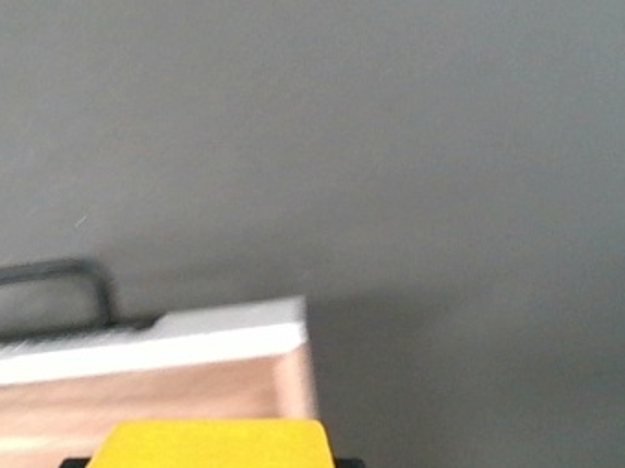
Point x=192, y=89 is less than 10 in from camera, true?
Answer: No
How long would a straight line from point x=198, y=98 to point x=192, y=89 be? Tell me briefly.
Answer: Roughly 0.3 in in a straight line.
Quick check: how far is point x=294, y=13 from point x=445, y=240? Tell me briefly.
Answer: Looks like 6.7 in.
